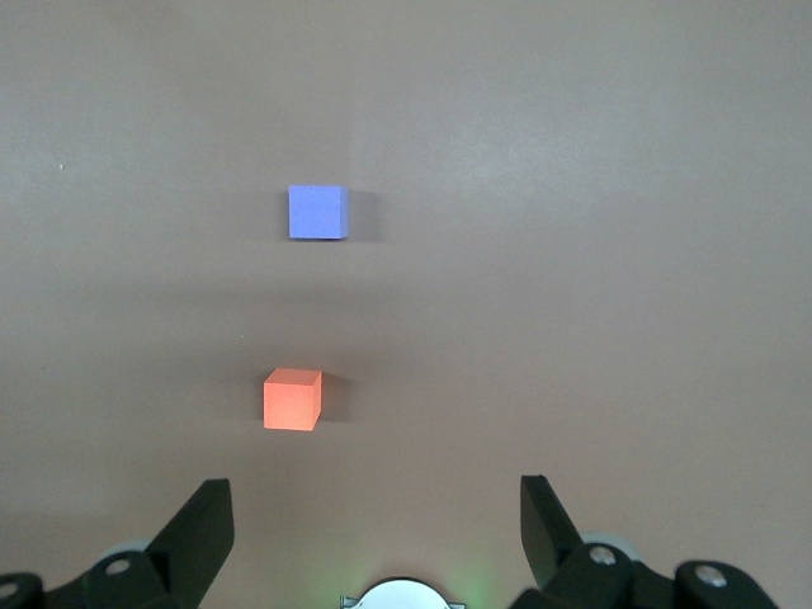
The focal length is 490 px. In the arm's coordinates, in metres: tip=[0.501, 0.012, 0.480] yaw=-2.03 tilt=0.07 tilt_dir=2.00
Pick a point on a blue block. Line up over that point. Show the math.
Blue block: at (320, 208)
Spot straight below the gripper: (414, 287)
Error right in the image ≈ -0.106 m
Error up in the image ≈ 0.101 m
Image right, in the arm's axes = (cos(yaw), sin(yaw)) = (cos(-2.03), sin(-2.03)) = (-0.443, -0.896)
Image up, in the arm's axes = (-sin(yaw), cos(yaw)) = (0.896, -0.443)
Move = error right * image right + error up * image up = -0.106 * (-0.443, -0.896) + 0.101 * (0.896, -0.443) = (0.137, 0.050) m
Goal = tip + move = (0.501, 0.012) + (0.137, 0.050) = (0.638, 0.062) m
Distance to move = sqrt(0.137^2 + 0.050^2) = 0.146 m
Lined up already (within 0.02 m)? 0.146 >= 0.02, so no
